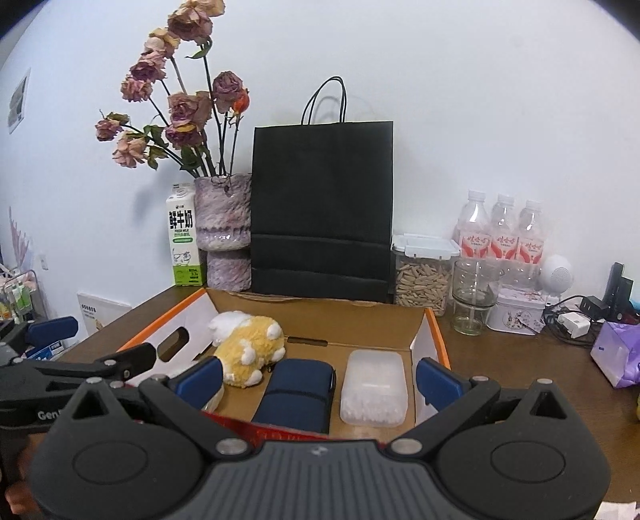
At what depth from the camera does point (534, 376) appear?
0.326 meters

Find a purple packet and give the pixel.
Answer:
(618, 352)

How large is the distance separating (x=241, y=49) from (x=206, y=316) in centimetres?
60.4

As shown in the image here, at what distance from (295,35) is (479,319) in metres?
0.681

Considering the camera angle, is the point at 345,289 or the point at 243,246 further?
the point at 243,246

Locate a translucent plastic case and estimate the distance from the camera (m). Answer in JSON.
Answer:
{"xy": [374, 386], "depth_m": 0.277}

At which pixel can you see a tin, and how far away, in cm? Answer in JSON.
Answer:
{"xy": [518, 310], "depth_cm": 42.8}

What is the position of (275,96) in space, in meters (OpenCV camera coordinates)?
(-0.096, -0.412, 0.537)

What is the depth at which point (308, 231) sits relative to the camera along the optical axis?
513 millimetres

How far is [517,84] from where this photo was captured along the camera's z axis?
390 millimetres

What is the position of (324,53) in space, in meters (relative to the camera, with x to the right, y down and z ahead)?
(0.009, -0.489, 0.476)

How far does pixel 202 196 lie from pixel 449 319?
517 mm

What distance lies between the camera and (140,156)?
453mm

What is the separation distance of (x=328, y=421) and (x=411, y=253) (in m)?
0.310

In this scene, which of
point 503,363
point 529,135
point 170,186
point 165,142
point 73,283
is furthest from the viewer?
point 73,283

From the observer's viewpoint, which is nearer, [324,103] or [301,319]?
[301,319]

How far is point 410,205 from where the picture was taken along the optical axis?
55.4 centimetres

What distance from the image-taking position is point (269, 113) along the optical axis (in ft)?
1.822

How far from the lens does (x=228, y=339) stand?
1.109 feet

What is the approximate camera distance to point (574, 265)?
480 millimetres

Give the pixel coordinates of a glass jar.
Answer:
[472,296]

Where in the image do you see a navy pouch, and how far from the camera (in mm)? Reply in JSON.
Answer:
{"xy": [296, 394], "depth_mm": 281}

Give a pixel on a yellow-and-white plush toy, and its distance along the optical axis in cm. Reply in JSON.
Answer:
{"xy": [250, 352], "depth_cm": 31.9}
